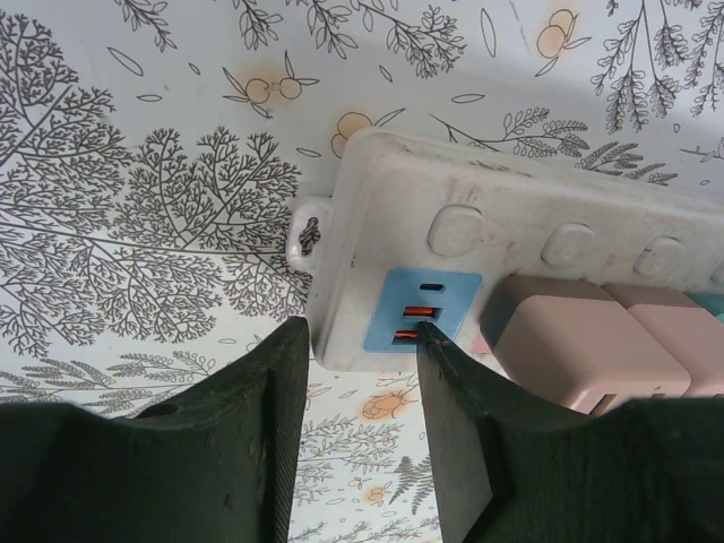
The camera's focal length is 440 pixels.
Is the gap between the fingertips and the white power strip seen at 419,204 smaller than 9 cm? Yes
